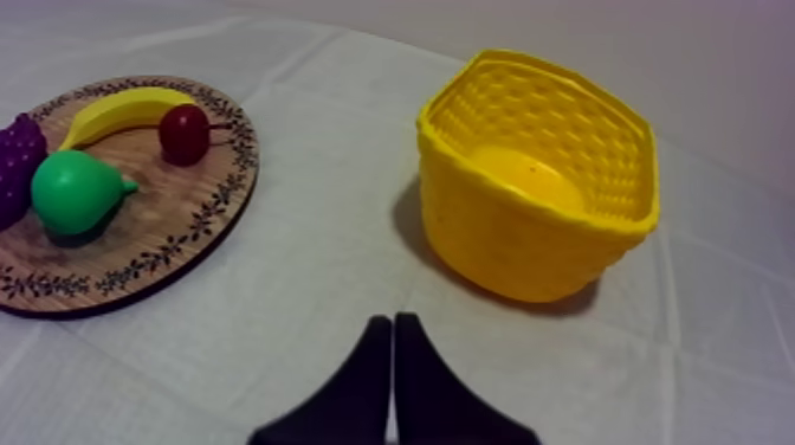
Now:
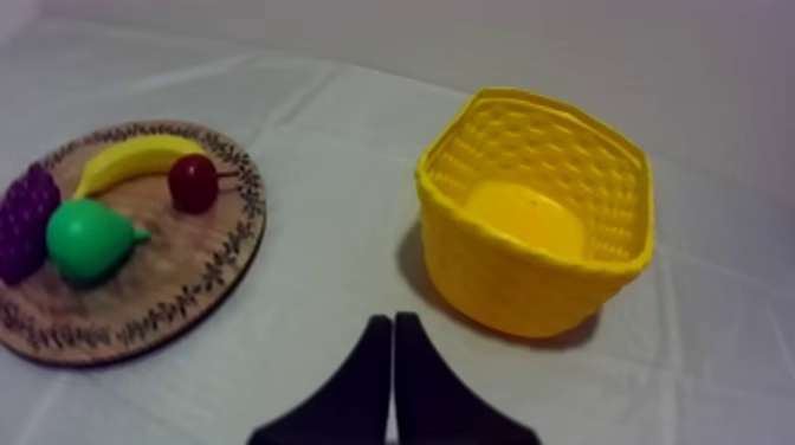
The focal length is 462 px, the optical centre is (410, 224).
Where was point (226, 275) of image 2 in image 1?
[214, 225]
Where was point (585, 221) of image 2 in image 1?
[584, 191]
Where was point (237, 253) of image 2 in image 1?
[226, 204]
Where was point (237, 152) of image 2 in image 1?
[230, 106]
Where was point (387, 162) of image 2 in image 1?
[384, 123]
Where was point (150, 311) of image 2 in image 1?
[133, 261]
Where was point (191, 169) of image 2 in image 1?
[182, 120]
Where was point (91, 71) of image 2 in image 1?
[86, 29]
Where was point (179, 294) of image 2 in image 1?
[164, 244]
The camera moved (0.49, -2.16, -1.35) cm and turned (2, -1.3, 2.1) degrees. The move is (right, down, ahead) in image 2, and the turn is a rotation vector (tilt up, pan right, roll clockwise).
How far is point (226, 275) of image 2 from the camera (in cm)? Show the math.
In image 1: (214, 225)
Lens distortion: too large to triangulate
Depth ≈ 33.2 cm
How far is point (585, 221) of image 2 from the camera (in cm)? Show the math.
In image 1: (584, 191)
Lens distortion: too large to triangulate
Depth ≈ 45.1 cm
